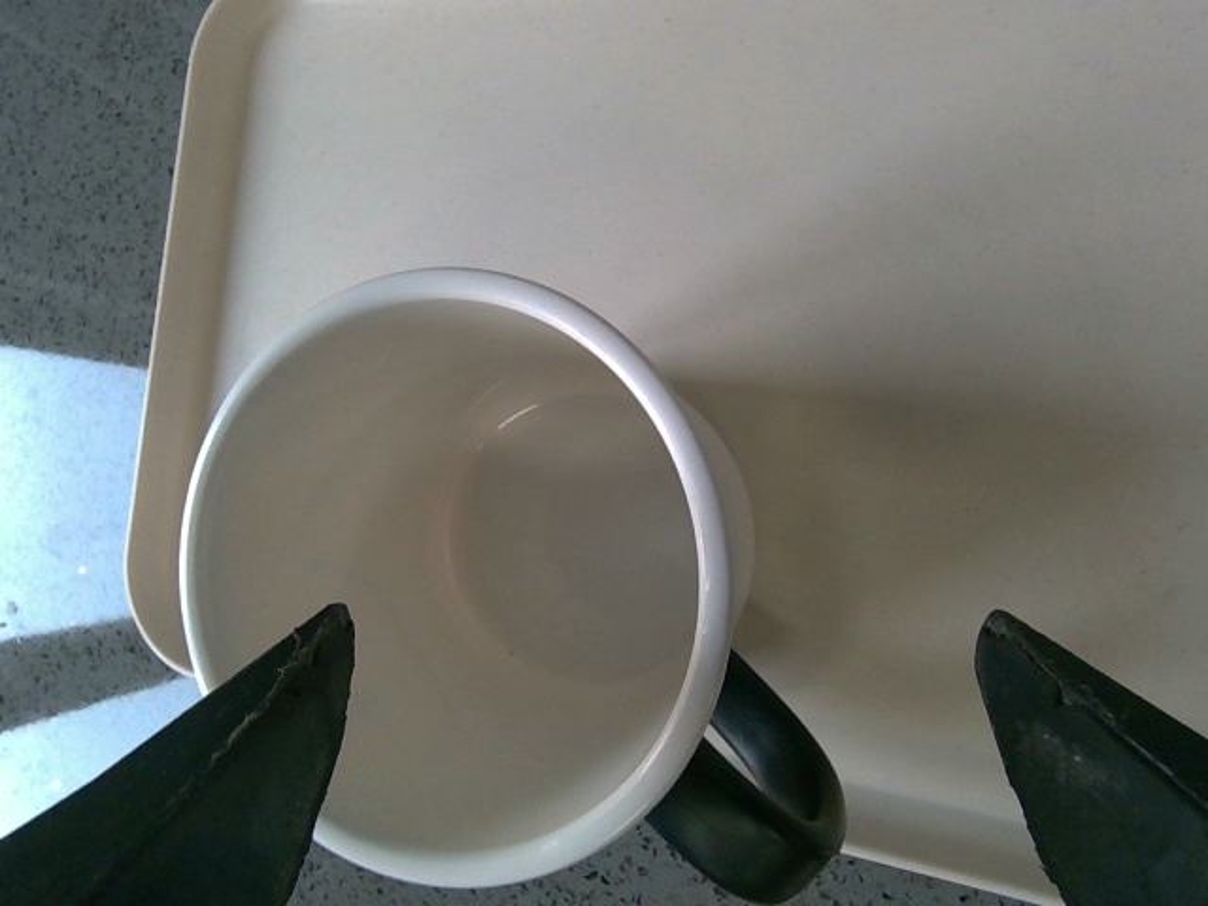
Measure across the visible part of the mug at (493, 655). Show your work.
Real size ≈ 9.2 cm
Edges: (374, 282), (561, 866)
Size in the image = √((561 − 374)² + (866 − 282)²) = 613 px
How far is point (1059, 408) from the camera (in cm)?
16.8
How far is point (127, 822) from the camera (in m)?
0.062
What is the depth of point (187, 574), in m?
0.127
